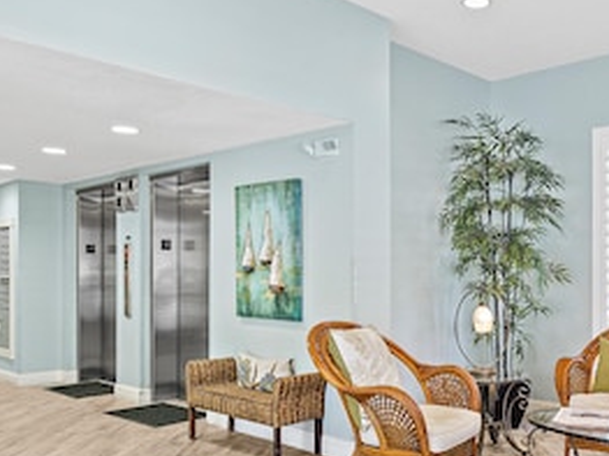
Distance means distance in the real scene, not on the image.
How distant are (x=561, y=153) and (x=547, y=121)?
13.5 inches

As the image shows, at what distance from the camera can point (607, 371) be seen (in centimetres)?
395

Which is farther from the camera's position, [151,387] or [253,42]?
[151,387]

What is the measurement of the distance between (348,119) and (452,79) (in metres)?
1.61

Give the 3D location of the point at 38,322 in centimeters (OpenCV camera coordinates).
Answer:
(-306, 117, 832)

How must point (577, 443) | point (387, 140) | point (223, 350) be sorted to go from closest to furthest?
point (577, 443) < point (387, 140) < point (223, 350)

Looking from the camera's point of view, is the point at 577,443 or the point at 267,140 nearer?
the point at 577,443

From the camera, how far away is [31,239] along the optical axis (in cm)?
837

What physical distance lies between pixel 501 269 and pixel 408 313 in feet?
2.72

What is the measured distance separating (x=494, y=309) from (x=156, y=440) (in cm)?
290

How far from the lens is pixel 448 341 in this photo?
5.26 metres

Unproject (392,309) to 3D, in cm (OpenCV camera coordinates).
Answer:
(70, 63, 481)

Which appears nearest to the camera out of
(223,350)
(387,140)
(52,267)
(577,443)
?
(577,443)

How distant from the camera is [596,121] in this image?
16.5 feet

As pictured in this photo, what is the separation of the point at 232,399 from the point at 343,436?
0.87m

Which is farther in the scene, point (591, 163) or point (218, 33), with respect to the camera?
point (591, 163)

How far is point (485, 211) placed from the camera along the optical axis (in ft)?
16.5

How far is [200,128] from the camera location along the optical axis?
4.88m

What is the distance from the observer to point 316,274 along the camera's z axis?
4792mm

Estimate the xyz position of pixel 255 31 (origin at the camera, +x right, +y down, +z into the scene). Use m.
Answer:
(-0.24, -1.15, 3.99)

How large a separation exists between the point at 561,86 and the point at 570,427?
339 cm

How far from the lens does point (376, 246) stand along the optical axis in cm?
452

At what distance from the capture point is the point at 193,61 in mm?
3712
